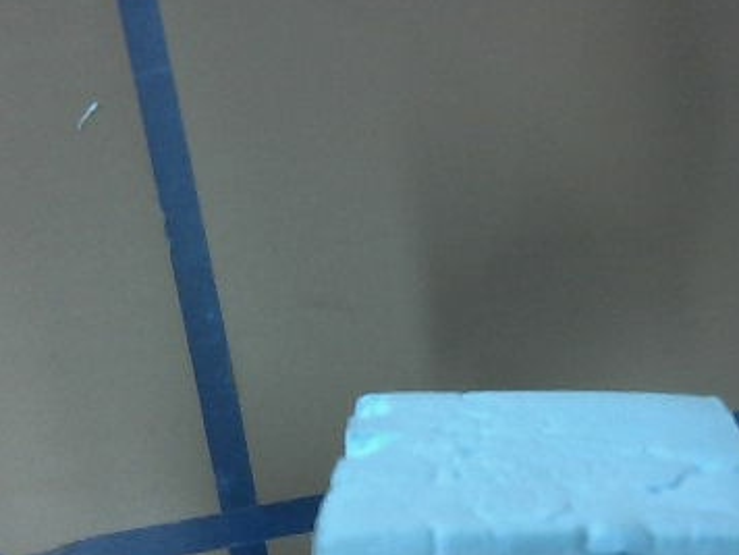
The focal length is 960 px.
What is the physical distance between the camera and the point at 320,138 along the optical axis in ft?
0.910

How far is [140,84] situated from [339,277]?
77 mm

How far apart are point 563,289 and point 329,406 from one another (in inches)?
3.04

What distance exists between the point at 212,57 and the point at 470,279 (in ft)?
0.315

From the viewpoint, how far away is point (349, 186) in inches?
10.97

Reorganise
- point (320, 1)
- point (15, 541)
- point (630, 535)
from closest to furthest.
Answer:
1. point (630, 535)
2. point (320, 1)
3. point (15, 541)

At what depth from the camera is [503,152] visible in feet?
0.901

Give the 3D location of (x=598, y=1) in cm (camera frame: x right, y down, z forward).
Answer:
(6.5, -7.8, 26.8)

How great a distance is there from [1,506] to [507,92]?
0.625ft

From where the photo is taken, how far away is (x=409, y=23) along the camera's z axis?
0.272 metres

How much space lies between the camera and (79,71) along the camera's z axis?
27.9 centimetres

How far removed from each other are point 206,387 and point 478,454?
17.0cm

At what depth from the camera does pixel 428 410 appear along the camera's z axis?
146 millimetres

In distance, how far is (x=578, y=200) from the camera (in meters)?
0.275

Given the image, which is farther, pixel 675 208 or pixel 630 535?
pixel 675 208

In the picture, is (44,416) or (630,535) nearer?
(630,535)

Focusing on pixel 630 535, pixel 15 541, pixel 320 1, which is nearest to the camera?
pixel 630 535

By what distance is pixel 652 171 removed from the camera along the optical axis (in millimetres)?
273

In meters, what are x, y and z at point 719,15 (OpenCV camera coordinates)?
(0.100, -0.075, 0.267)

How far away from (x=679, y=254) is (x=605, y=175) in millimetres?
32

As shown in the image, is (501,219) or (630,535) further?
(501,219)

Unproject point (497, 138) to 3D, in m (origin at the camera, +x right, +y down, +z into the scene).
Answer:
(0.037, -0.040, 0.274)

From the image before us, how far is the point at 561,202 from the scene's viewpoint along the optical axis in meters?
0.276
